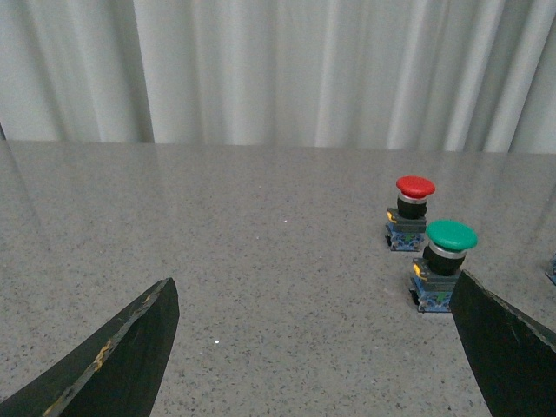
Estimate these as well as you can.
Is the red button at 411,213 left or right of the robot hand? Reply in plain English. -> From the hand's current position, the red button at 411,213 is to the right.
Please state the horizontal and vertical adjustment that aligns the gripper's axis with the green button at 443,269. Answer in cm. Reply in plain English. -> In gripper coordinates, pointing the fingers straight at the green button at 443,269 calls for a shift of 12.4cm right and 11.1cm down.
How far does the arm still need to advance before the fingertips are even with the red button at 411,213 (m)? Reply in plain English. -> Measured along the approach axis, the fingertips are short of the red button at 411,213 by 0.232m.
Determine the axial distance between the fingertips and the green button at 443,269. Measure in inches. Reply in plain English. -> Ignoring sideways offset, the green button at 443,269 is ahead of the fingertips along the gripper's pointing direction by 5.5in.
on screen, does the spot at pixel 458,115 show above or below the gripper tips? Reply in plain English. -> The spot at pixel 458,115 appears above the gripper tips in the picture.
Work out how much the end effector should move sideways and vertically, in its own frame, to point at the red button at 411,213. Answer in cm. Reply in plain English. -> The in-plane displacement from the gripper axis to the red button at 411,213 amounts to 12.9cm right and 11.2cm down.
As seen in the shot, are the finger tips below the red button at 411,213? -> Yes.
